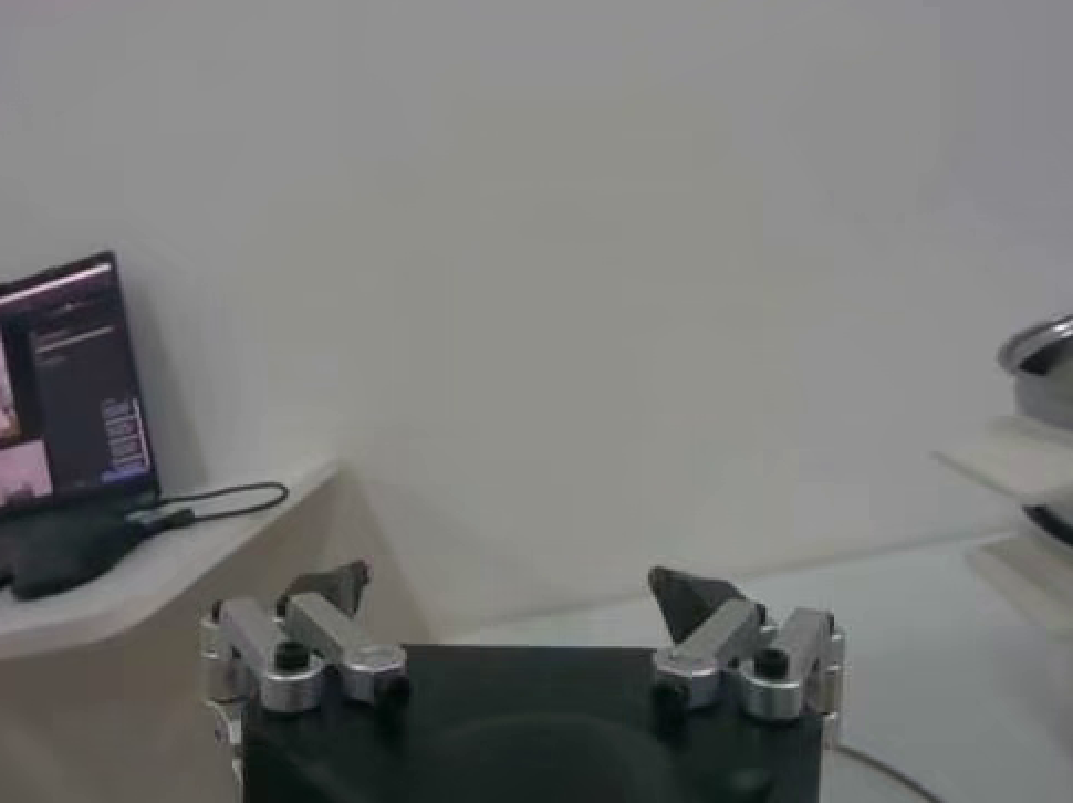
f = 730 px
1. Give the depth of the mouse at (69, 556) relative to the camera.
~0.481 meters
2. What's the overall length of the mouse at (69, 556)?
~0.099 meters
